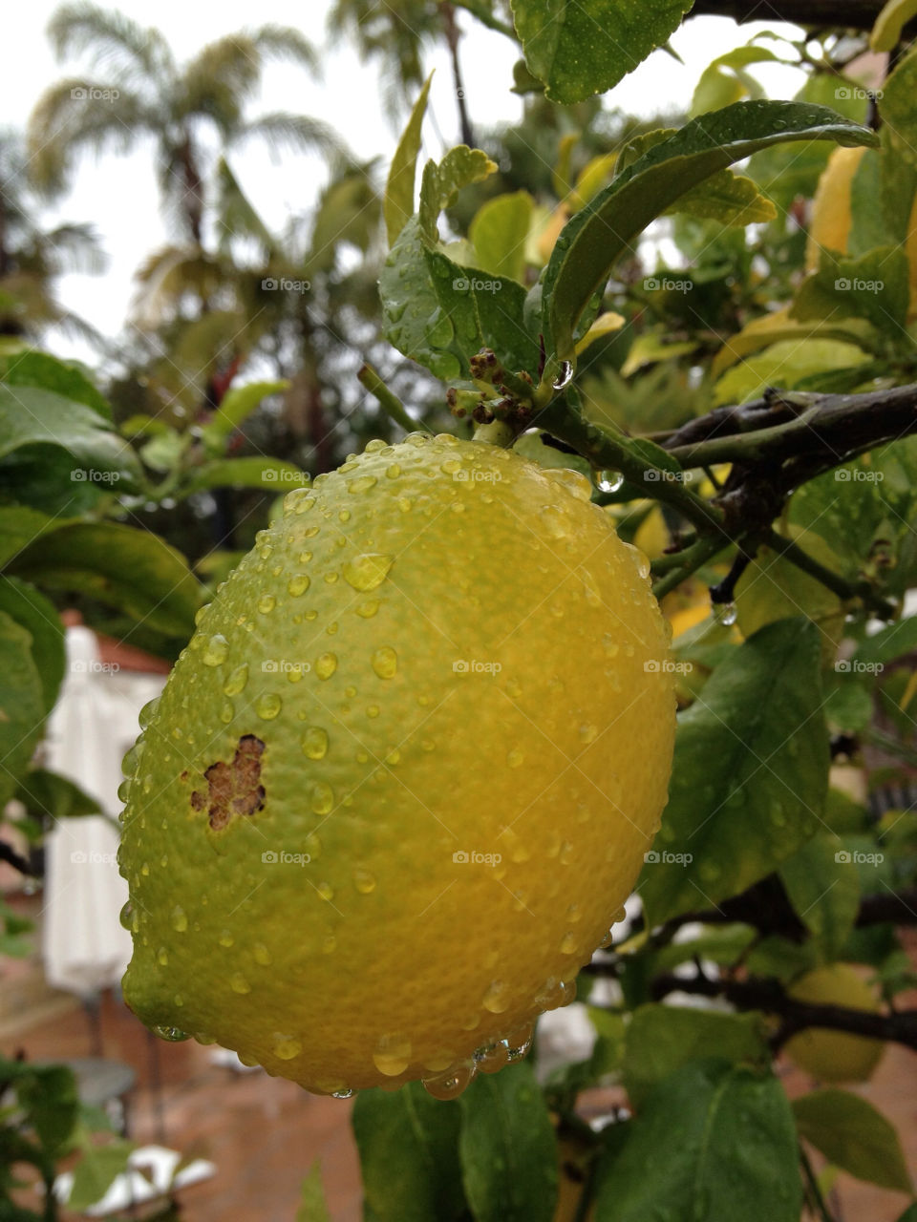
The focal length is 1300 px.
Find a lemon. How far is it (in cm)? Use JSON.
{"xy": [398, 771], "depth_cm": 15.8}
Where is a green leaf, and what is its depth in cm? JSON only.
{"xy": [662, 192], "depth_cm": 15.8}
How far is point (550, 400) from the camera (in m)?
0.17
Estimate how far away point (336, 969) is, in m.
0.16
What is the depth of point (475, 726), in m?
0.16
